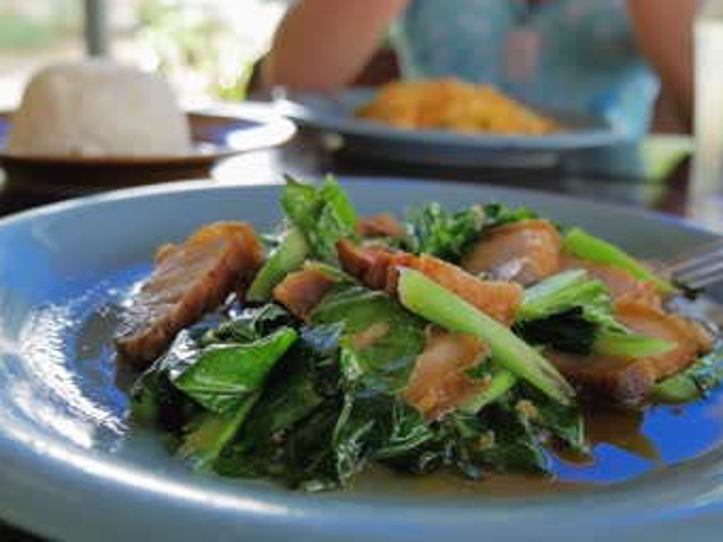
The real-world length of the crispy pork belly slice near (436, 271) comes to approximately 0.06 m.
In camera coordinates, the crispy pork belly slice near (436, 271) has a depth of 0.44 m.
